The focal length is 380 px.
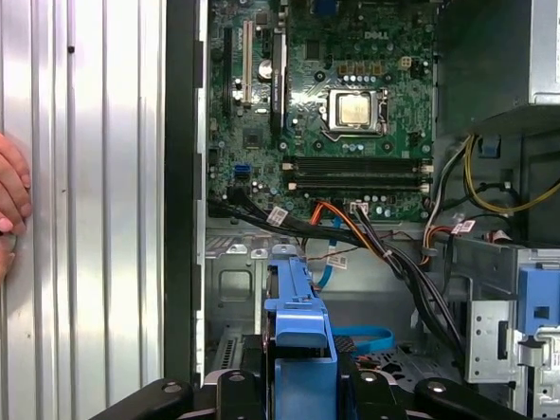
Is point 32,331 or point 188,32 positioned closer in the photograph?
point 188,32

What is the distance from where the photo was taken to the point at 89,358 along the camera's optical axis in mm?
425

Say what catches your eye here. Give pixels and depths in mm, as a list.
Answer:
- disk [298, 321]: 132 mm

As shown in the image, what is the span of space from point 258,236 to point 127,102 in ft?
0.71

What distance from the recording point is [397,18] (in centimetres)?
41.2

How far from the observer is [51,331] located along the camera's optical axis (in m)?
0.42

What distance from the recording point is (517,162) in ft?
1.42

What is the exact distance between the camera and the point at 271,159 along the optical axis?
410 millimetres

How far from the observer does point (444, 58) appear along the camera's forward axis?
1.350ft

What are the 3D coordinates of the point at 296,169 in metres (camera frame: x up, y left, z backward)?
(0.044, -0.017, -0.403)

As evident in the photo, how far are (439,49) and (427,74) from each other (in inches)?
1.31

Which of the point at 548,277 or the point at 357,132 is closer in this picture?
the point at 548,277

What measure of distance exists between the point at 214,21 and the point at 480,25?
0.26 metres

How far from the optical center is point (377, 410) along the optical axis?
0.10m

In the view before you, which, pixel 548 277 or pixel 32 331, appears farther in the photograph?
pixel 32 331

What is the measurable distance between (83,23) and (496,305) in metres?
0.49

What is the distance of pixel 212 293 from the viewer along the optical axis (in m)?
0.43

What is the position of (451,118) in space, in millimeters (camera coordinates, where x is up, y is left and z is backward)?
(96, -179, -393)
